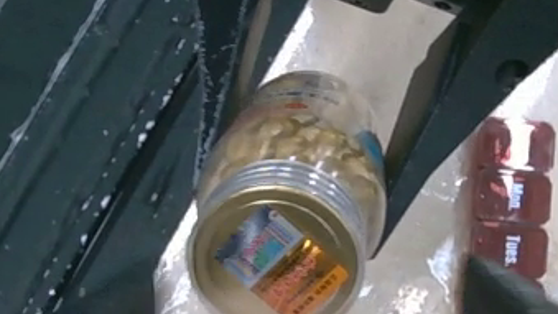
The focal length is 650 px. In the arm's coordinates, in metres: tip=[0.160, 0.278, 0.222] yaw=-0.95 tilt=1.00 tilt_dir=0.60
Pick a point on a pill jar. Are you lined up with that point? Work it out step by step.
Pill jar: at (290, 189)
Where the gripper would land if lowered vertically: (309, 270)
Offset right in the image ≈ -0.004 m
Offset up in the image ≈ 0.017 m
Image right, in the arm's axes = (cos(yaw), sin(yaw)) = (cos(-0.95), sin(-0.95)) = (0.582, -0.813)
Image up, in the arm's axes = (-sin(yaw), cos(yaw)) = (0.813, 0.582)
Move = offset right · image right + offset up · image up = -0.004 · (0.582, -0.813) + 0.017 · (0.813, 0.582) = (0.011, 0.013) m
Target = tip + move = (0.160, 0.278) + (0.011, 0.013) = (0.171, 0.291) m
Length of the move = √(0.011² + 0.013²) = 0.017 m
Lined up (within 0.02 m)? 0.017 < 0.02, so yes
